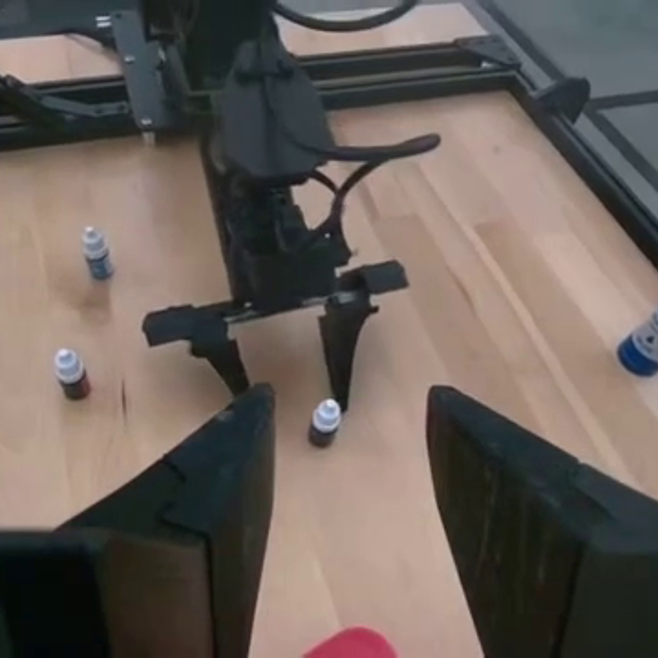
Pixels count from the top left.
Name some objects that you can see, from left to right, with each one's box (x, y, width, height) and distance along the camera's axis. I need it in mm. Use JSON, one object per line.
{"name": "small dropper bottle", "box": [55, 349, 36, 51], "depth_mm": 396}
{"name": "blue glue bottle", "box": [82, 227, 31, 53], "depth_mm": 457}

